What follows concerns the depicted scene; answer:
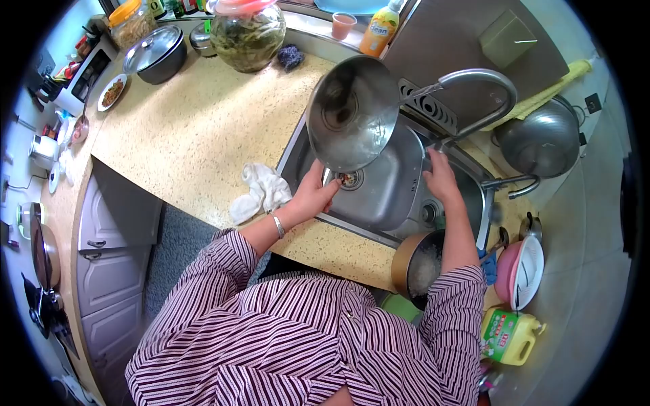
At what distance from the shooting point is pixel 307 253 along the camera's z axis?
0.479 meters

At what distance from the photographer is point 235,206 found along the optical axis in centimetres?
44.8

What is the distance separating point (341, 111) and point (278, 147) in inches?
6.99

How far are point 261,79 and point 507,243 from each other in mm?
991

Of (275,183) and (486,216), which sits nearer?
(275,183)

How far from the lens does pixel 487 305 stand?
564 mm

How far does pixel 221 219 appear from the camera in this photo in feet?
1.500

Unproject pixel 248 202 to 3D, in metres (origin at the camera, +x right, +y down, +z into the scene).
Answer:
(-0.158, -0.004, 0.447)

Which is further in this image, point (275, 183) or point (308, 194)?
point (275, 183)

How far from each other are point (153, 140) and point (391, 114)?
65.3 centimetres

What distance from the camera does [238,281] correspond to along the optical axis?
1.158ft

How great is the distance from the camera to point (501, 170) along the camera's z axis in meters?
0.623

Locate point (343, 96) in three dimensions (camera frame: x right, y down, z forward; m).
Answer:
(0.051, -0.228, 0.396)

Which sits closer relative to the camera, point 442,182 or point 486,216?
point 442,182

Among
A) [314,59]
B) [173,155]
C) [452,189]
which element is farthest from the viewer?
[314,59]

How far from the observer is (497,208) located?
598 mm

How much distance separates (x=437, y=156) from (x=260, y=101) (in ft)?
1.564

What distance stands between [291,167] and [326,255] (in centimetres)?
22.8

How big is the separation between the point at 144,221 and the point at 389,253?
1.223m

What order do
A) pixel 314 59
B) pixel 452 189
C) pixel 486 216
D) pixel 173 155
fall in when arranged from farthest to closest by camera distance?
pixel 486 216 > pixel 314 59 > pixel 173 155 > pixel 452 189

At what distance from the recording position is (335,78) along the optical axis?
35.4 centimetres

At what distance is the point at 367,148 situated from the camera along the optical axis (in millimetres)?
465

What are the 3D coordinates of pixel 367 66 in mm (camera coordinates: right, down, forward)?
(95, -277, 343)
